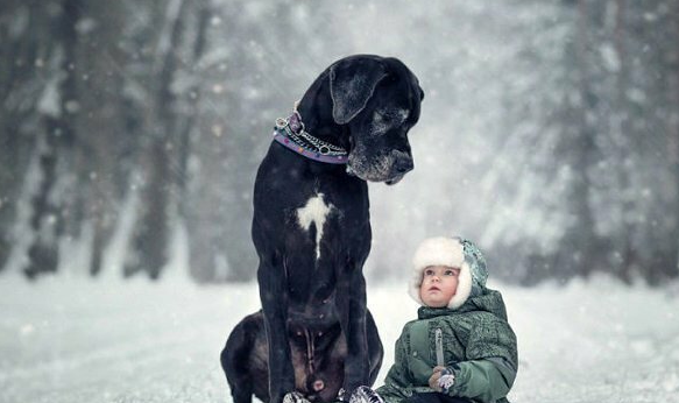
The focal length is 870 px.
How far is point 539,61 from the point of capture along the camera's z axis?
22.6 m

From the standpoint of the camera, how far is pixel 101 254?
2024 centimetres

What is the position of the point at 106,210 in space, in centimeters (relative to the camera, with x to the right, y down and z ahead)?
(-544, 21, 2049)

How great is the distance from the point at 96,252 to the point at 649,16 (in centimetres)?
1414

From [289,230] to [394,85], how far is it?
922 mm

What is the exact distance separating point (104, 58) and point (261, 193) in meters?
17.1

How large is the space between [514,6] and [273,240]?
20013mm

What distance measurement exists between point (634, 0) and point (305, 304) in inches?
747

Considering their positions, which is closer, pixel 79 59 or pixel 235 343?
pixel 235 343

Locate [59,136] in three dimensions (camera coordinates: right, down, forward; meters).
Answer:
(-6.44, -1.49, 20.27)

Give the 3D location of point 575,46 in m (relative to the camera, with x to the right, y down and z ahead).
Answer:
(5.89, -3.87, 21.48)

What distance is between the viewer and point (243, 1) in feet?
70.8

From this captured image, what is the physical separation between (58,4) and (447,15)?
11.2m

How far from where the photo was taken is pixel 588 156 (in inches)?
857

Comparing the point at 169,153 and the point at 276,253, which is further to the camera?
the point at 169,153

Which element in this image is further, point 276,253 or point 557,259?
point 557,259

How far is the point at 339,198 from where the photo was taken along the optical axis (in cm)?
436

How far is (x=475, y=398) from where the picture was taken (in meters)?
3.93

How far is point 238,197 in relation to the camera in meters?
22.7

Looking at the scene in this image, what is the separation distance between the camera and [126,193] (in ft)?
70.5

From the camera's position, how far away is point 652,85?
66.5ft
